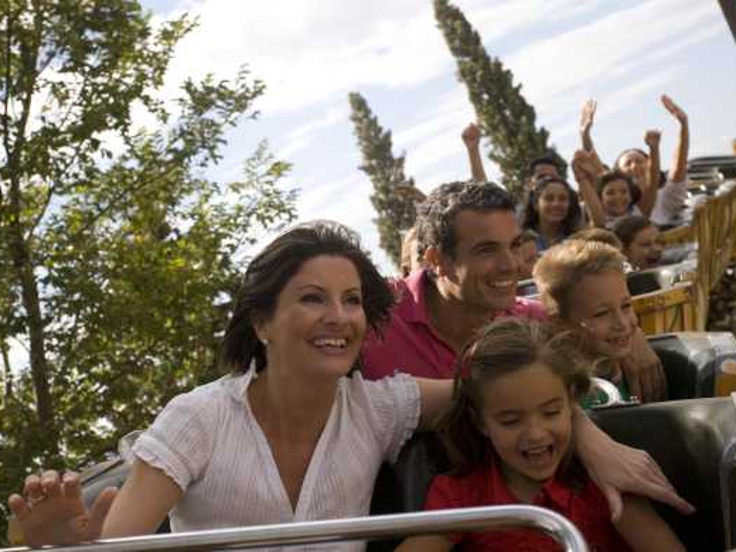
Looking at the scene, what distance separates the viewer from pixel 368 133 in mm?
42418

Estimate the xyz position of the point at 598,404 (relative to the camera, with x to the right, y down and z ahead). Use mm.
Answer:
(535, 298, 2965)

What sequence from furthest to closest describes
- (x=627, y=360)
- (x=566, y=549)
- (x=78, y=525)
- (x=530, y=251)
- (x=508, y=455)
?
(x=530, y=251) > (x=627, y=360) > (x=508, y=455) > (x=78, y=525) > (x=566, y=549)

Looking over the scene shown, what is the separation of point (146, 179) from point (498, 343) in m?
3.96

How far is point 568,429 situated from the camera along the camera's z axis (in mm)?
2604

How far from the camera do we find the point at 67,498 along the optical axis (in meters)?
2.13

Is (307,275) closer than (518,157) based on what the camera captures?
Yes

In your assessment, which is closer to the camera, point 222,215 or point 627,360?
point 627,360

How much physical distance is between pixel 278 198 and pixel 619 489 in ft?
14.1

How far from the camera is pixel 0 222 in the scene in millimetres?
6031

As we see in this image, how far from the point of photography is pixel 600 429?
109 inches

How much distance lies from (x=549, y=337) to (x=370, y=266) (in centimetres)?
43

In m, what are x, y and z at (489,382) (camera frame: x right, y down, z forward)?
(0.25, 0.22, 2.66)

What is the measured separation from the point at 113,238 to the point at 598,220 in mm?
2379

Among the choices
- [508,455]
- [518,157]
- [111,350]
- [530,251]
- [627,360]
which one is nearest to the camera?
[508,455]

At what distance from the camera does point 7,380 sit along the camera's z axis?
6.15 metres

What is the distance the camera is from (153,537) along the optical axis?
1840 mm

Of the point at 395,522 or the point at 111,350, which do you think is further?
the point at 111,350

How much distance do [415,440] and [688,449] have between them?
23.1 inches

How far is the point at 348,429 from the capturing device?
274 centimetres

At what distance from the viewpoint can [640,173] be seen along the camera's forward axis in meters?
7.73

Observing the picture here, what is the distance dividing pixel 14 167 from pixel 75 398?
1156 millimetres

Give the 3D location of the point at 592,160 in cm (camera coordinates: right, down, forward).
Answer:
(123, -63, 696)
